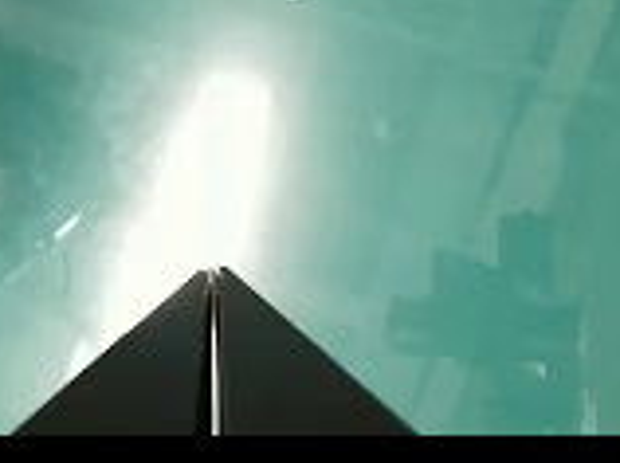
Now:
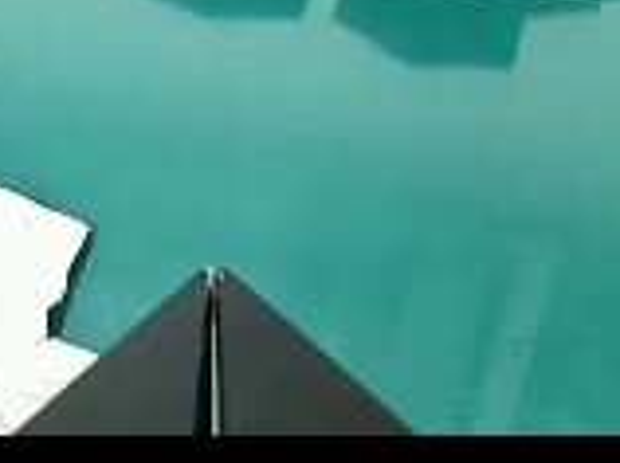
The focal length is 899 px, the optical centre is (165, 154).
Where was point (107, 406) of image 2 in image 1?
on the gripper
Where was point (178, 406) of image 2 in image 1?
on the gripper
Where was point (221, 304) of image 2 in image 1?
on the gripper
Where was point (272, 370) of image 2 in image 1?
on the gripper
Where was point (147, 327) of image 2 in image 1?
on the gripper
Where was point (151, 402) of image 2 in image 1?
on the gripper
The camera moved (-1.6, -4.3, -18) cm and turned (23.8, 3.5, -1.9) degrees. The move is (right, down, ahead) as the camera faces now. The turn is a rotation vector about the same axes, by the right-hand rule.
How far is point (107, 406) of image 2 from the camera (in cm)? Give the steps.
Same point in image 1: it moves with the camera, so can't triangulate
Estimated depth: about 11.3 cm
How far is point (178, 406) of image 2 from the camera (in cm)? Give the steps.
Same point in image 1: it moves with the camera, so can't triangulate
Estimated depth: about 11.9 cm
